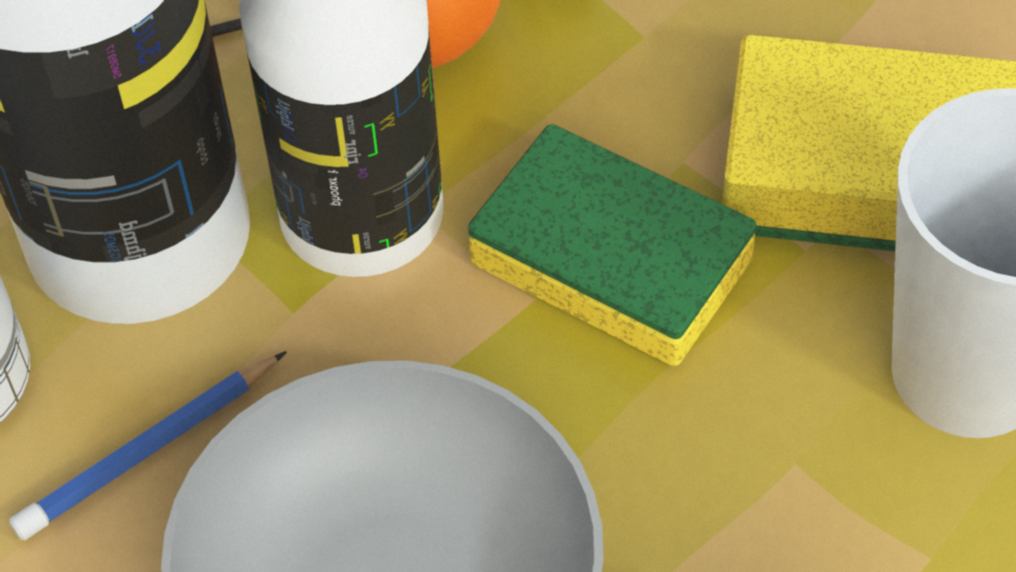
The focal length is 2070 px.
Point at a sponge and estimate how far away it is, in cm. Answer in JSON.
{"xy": [612, 243], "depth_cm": 77.0}
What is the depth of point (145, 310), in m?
0.779
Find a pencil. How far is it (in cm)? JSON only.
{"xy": [138, 449], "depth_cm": 74.3}
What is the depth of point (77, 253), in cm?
74.9
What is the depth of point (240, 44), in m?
0.863
